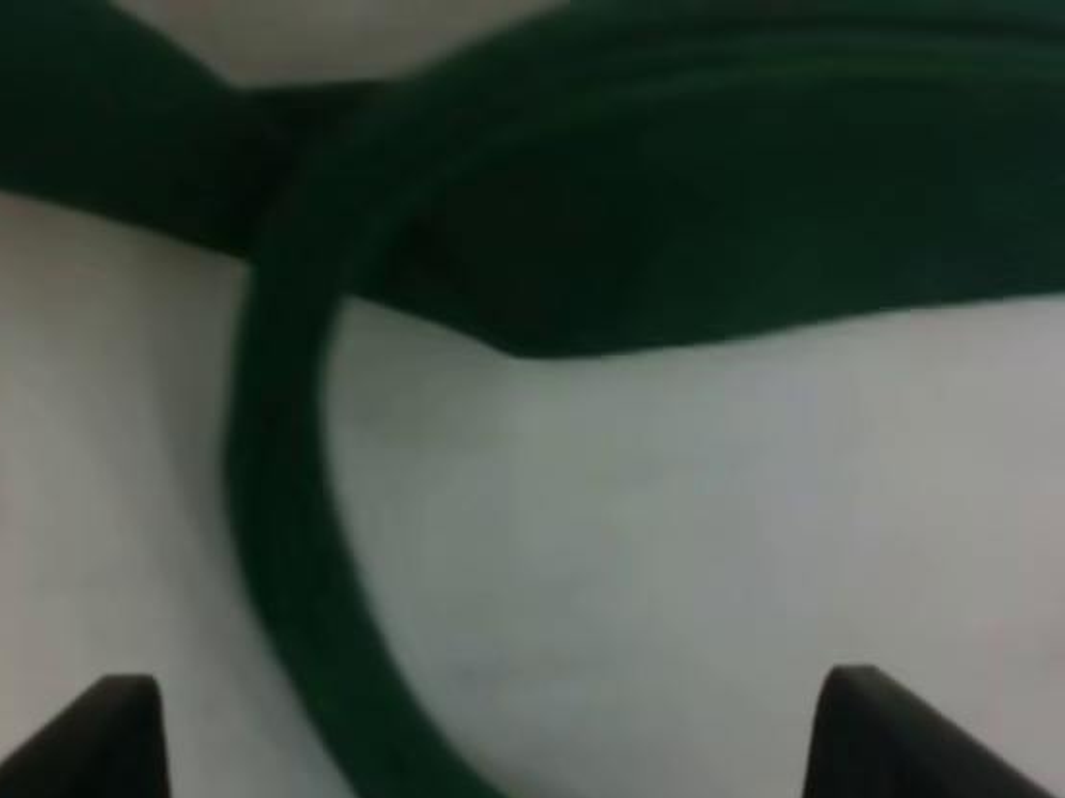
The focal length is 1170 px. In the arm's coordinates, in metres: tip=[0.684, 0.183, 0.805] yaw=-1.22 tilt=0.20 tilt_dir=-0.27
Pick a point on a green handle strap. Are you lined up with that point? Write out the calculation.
Green handle strap: at (615, 178)
Spot straight below the gripper: (435, 584)
Gap right in the picture: about 0.025 m
Gap up in the picture: about 0.059 m
Picture right, in the arm's axes = (cos(yaw), sin(yaw)) = (cos(-1.22), sin(-1.22)) = (0.344, -0.939)
Picture up, in the arm's axes = (-sin(yaw), cos(yaw)) = (0.939, 0.344)
Move = gap right * picture right + gap up * picture up = 0.025 * (0.344, -0.939) + 0.059 * (0.939, 0.344) = (0.064, -0.003) m
Goal = tip + move = (0.684, 0.183) + (0.064, -0.003) = (0.748, 0.180) m
Distance to move = sqrt(0.064^2 + (-0.003)^2) = 0.064 m
Lined up (within 0.02 m)? 0.064 >= 0.02, so no
